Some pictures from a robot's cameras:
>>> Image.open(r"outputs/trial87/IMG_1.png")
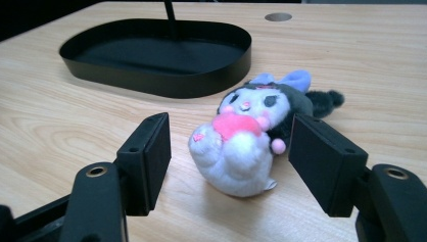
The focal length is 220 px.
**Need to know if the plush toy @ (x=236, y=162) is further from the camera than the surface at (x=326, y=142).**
Yes

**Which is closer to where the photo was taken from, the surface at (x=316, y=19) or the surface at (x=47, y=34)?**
The surface at (x=316, y=19), it seems.

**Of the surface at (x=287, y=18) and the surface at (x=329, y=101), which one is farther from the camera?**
The more distant is the surface at (x=287, y=18).

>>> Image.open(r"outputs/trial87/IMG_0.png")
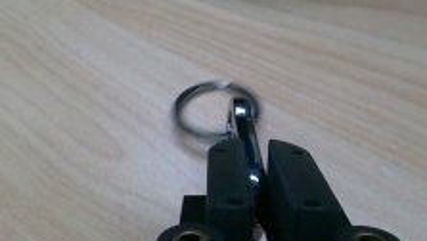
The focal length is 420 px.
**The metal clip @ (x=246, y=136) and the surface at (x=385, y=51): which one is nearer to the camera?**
Looks like the metal clip @ (x=246, y=136).

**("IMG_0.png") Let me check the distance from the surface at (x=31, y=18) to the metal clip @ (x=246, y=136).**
Roughly 11.5 cm in a straight line.

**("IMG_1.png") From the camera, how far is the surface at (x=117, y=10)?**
Looks like 58.1 cm.

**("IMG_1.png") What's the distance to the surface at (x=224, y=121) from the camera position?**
14.3 cm.

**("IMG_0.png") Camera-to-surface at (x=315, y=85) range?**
It's roughly 15.6 cm from the lens.

